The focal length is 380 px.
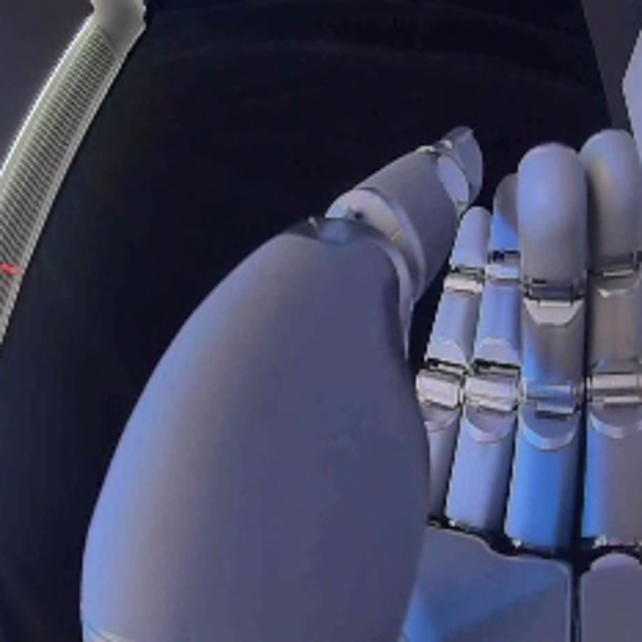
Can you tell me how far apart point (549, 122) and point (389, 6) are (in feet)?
1.873

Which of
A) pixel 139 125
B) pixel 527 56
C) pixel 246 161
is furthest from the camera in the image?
pixel 139 125

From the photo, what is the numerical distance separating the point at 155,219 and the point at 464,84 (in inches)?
37.37

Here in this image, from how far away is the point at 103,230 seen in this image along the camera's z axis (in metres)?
1.246

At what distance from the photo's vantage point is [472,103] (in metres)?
0.759

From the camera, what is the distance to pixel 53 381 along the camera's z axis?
1.198m

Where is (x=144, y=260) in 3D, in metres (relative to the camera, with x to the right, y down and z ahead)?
(-0.550, -0.145, 1.100)

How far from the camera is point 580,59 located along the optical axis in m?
0.676

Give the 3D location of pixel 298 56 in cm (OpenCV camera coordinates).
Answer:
(-8.2, -64.2, 103.4)

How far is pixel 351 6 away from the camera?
1.009 m

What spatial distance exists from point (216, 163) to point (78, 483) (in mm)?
928

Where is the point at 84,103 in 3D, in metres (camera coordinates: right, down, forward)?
(-1.135, -0.791, 1.469)

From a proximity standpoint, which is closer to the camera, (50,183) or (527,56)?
(527,56)

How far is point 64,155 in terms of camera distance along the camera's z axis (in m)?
1.448

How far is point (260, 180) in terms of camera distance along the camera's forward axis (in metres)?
0.962

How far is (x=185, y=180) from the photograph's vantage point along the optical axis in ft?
3.611

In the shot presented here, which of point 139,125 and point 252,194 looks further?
point 139,125

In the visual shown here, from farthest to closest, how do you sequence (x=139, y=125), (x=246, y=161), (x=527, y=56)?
(x=139, y=125), (x=246, y=161), (x=527, y=56)

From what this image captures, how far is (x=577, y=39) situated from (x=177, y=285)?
118.8 centimetres

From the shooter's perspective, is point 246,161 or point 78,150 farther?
point 78,150

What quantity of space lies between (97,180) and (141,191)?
352mm

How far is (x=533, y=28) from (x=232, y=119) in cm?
88.4

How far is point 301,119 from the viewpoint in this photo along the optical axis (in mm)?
955
